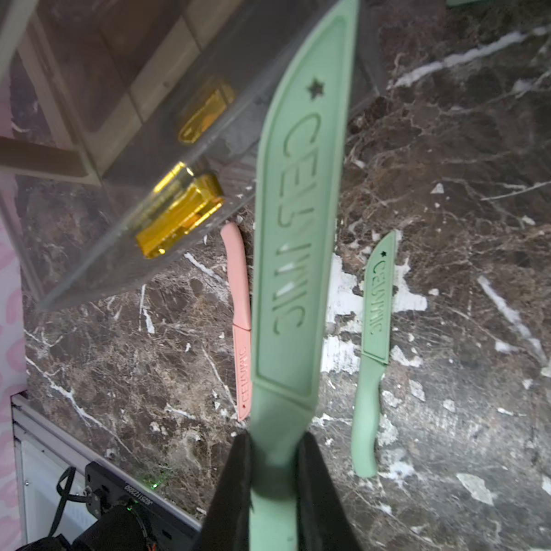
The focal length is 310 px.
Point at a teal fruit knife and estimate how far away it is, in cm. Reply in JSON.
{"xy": [304, 127], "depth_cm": 6.2}
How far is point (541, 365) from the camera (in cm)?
18.3
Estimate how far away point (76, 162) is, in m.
0.216
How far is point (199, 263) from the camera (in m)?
0.298
